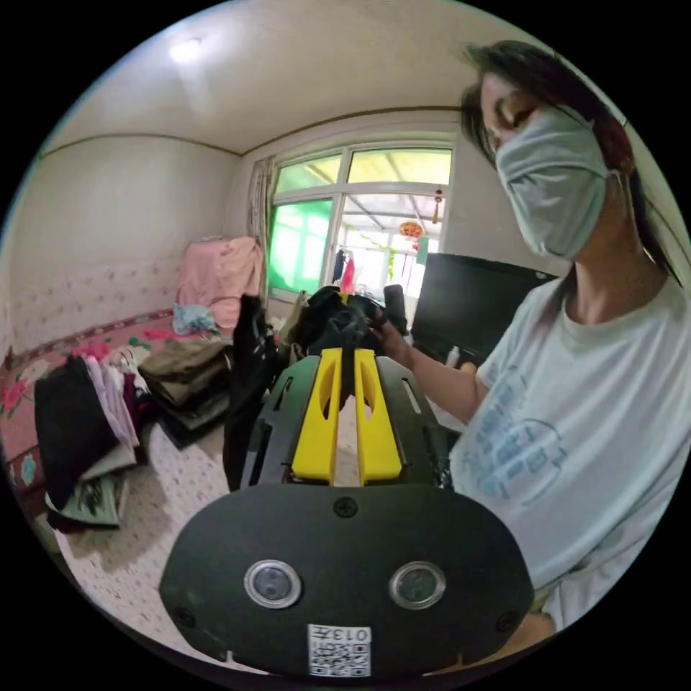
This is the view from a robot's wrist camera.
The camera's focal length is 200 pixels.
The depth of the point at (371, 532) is 4 centimeters.
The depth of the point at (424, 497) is 5 centimeters.
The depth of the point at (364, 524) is 4 centimeters.
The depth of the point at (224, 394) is 62 centimeters.
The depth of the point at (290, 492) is 5 centimeters.
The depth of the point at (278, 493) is 5 centimeters.
